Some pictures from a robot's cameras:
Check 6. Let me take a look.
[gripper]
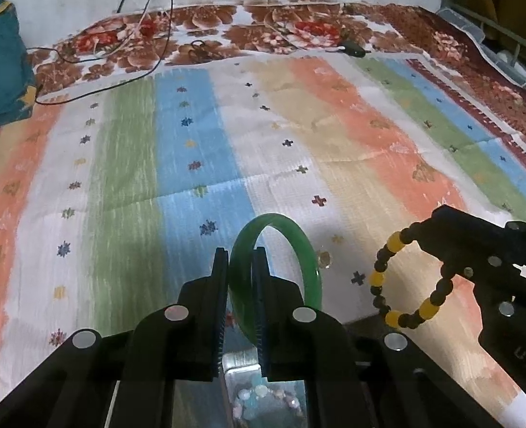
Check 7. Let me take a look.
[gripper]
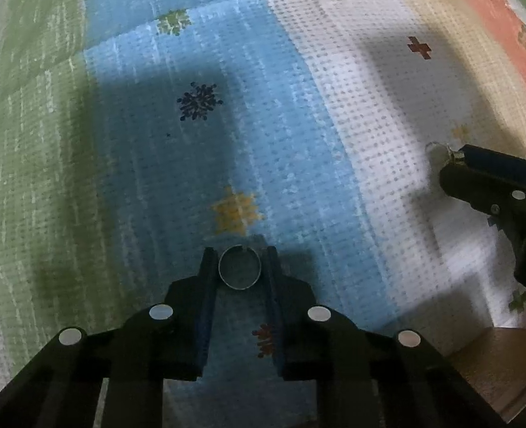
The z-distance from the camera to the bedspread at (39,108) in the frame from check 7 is 13 cm.
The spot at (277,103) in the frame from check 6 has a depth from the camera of 53 cm.
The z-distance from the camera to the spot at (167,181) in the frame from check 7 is 13 cm.
